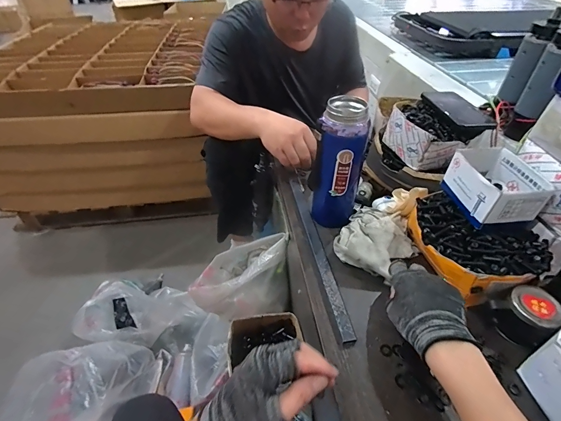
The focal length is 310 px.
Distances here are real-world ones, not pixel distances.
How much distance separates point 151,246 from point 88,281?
276 mm

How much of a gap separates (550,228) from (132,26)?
205.4 cm

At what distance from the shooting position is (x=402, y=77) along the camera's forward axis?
3.731 ft

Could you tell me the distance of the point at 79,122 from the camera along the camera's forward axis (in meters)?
1.17

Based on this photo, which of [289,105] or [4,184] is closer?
[289,105]

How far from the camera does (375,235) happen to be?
53.3cm

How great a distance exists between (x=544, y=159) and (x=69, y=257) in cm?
161.8

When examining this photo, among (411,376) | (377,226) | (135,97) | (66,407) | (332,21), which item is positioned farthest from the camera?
(135,97)

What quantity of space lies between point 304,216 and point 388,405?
32.5 centimetres

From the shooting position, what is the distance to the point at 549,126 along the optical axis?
42.8cm

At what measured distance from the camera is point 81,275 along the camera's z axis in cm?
131.1

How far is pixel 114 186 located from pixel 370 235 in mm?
1244

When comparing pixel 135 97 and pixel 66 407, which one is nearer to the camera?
pixel 66 407

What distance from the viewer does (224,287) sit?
2.383 ft

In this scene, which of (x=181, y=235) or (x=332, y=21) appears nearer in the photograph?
(x=332, y=21)

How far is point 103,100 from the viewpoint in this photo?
1133 millimetres

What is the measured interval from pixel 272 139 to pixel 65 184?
1.13 metres

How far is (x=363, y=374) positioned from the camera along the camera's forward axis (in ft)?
1.28

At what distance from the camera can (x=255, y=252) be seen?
0.77 meters

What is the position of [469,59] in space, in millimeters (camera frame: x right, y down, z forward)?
(689, -548, 1133)

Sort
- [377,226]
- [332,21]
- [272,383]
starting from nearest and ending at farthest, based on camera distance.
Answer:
[272,383] → [377,226] → [332,21]

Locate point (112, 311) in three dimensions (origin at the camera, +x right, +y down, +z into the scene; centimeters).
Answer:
(-58.4, 35.2, 108.3)
